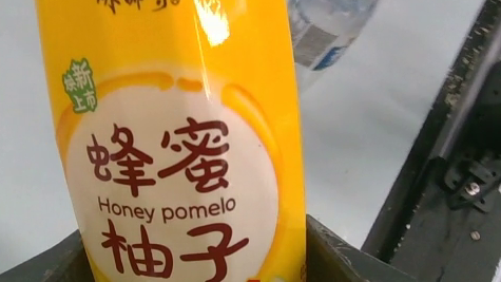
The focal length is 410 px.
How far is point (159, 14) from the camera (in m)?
0.07
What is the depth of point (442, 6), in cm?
54.0
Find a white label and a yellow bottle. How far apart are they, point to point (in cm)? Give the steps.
White label: pixel (173, 188), depth ≈ 8.0 cm
Yellow bottle: pixel (161, 14), depth ≈ 7.0 cm
Offset across the image ≈ 3.0 cm
Depth offset = 8.0 − 7.0 = 1.0 cm
Distance = √(offset across the image² + depth offset²) = √(3.0² + 1.0²) = 3.2 cm
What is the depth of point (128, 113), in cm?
7.6
